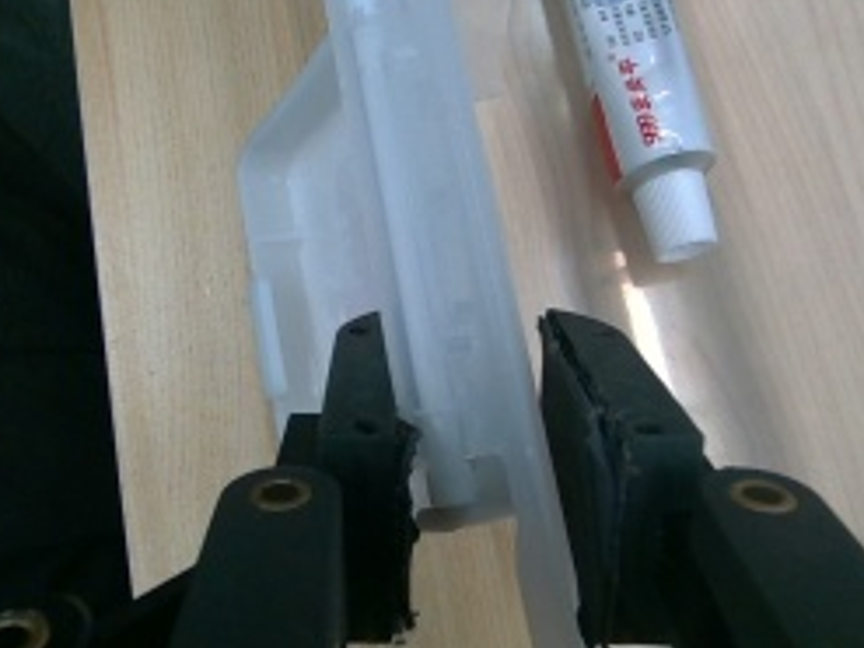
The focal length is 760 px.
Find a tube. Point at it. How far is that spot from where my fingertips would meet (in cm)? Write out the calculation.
Where the fingertips would meet: pixel (468, 369), depth ≈ 11.2 cm
Tube: pixel (673, 159), depth ≈ 15.8 cm
Forward = object depth − fingertip depth = 15.8 − 11.2 = 4.6 cm
Right of the fingertips ≈ 4.7 cm
Down from the fingertips ≈ -4.1 cm
Total distance = √(forward² + right² + down²) = √(4.6² + 4.7² + (-4.1)²) = 7.7 cm
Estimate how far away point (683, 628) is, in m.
0.073
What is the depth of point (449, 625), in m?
0.164
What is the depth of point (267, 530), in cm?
6.4
